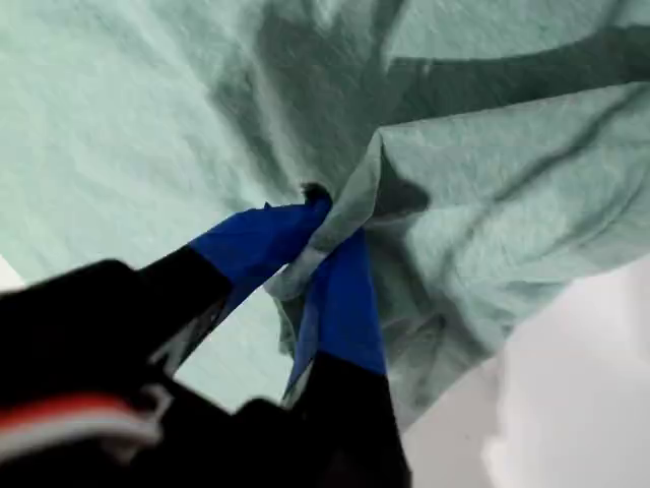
Q: Could you estimate how far the spot at pixel [581, 411] is from the camera, in metres? Answer in JSON.
A: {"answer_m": 0.199}
Q: From this vantage point, how far off is the spot at pixel [570, 344], in metres? Answer in JSON.
A: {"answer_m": 0.186}
Q: depth of the spot at pixel [583, 359]
Use metres. Answer in JSON.
A: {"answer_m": 0.187}
Q: Which of the spot at pixel [413, 446] and the spot at pixel [565, 430] is at the front, depth-wise? Answer in JSON.
A: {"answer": "spot at pixel [565, 430]"}
Q: How far is the spot at pixel [537, 392] from me, looking through this camera, in metres? Answer in JSON.
A: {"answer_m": 0.202}
Q: If you stretched a string from the spot at pixel [581, 411] straight to the spot at pixel [413, 446], how long would it be, in metres? Answer in JSON.
A: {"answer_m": 0.079}
Q: Quick one: depth of the spot at pixel [511, 378], in metres? Answer in JSON.
A: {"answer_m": 0.202}
Q: Find the distance between the spot at pixel [511, 378] and the spot at pixel [570, 344]. Use metres. Answer in JSON.
A: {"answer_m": 0.029}
